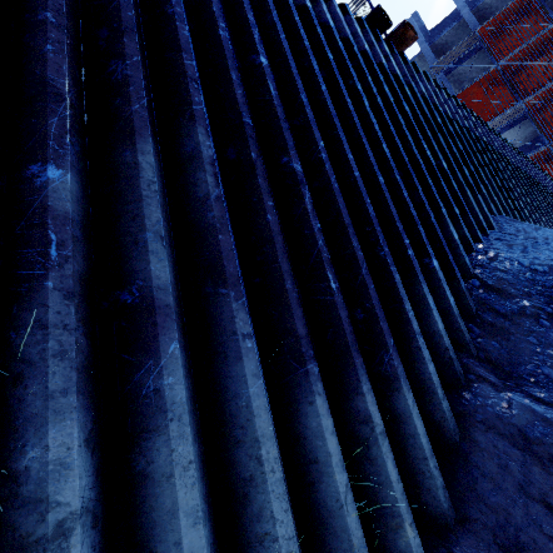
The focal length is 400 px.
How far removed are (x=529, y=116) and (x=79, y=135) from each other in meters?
36.7

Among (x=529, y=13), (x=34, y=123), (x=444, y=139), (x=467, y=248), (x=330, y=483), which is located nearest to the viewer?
(x=34, y=123)

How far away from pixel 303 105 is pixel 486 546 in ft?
12.5

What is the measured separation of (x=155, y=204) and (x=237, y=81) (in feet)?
5.83

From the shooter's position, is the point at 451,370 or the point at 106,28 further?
the point at 451,370

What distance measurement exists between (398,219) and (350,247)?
1.19m

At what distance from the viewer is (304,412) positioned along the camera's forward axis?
2431mm

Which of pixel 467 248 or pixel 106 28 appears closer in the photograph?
pixel 106 28

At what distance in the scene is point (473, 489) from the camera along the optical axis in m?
3.07

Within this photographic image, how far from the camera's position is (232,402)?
2.11 m

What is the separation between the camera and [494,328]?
4.63 metres

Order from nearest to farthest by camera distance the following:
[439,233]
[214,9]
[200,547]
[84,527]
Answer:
1. [84,527]
2. [200,547]
3. [214,9]
4. [439,233]

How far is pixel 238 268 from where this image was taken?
2.49 meters

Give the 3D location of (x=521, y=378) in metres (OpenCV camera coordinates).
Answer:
(2.23, 0.93, 4.08)

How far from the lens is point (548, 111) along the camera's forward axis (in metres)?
30.6

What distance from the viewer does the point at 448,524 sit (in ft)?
9.44

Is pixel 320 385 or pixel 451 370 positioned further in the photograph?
pixel 451 370

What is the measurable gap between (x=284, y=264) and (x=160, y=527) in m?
1.68

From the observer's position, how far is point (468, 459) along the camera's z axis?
3.26 m

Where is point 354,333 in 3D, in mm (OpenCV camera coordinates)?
(591, 440, 3285)

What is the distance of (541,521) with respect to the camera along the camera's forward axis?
111 inches

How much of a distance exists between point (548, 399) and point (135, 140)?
3889 mm

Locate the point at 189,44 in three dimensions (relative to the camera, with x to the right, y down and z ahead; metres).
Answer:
(-0.72, -1.89, 3.11)
